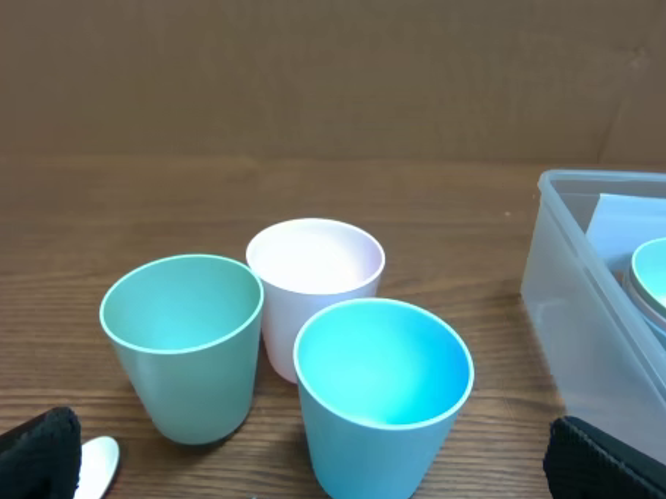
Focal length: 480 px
distance from the container located at (611, 211) to the white spoon located at (100, 451): 14.1 in
max dimension of the teal cup located at (180, 308): 3.9 in
width of the teal cup located at (180, 308): 2.7 in
